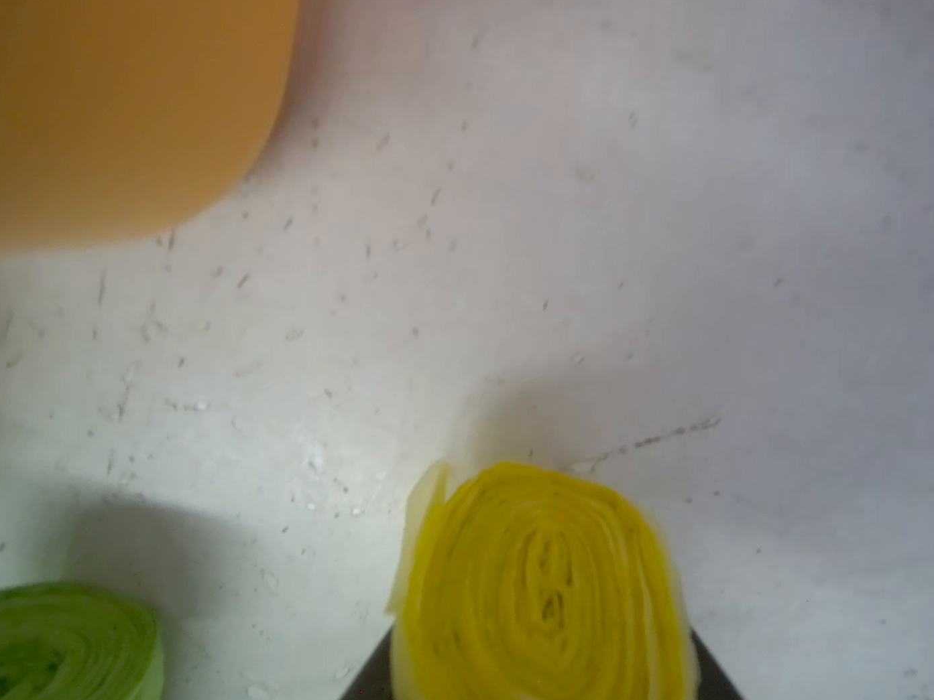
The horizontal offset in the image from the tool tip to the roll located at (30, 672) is 4.6 inches to the left.
